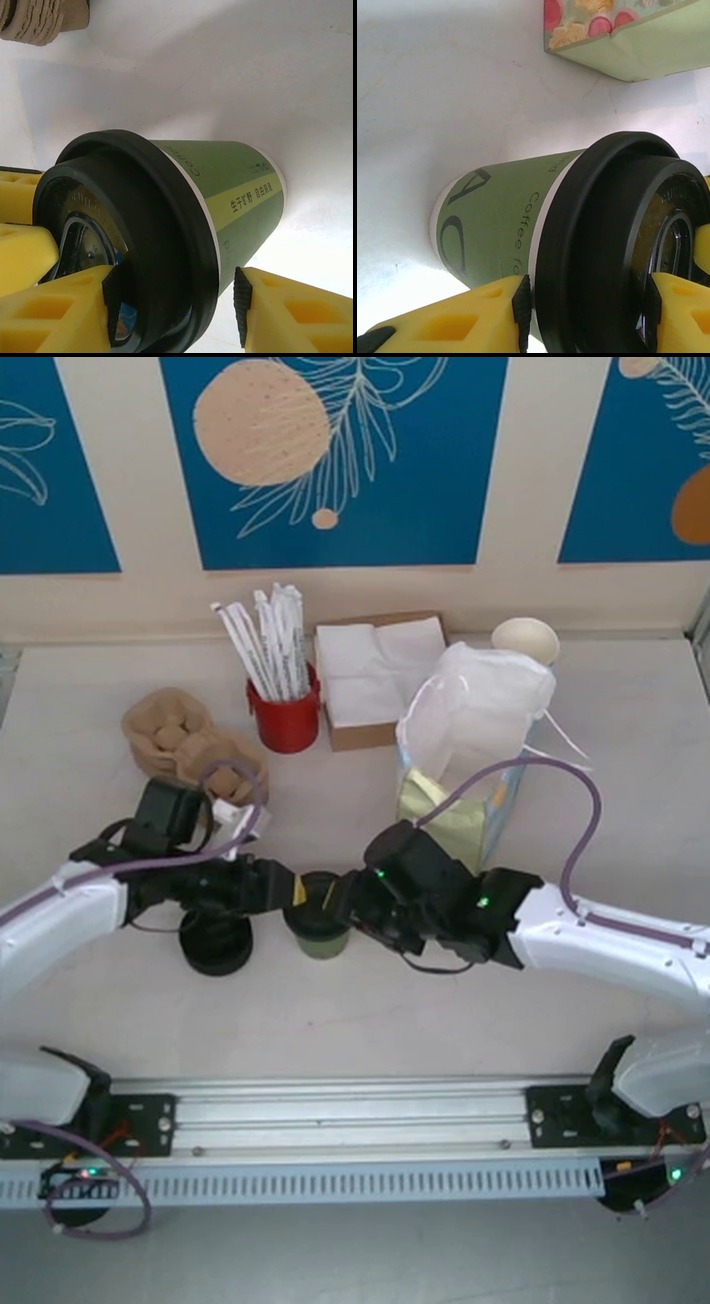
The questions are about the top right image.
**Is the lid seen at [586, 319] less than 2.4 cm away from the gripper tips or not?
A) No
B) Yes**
B

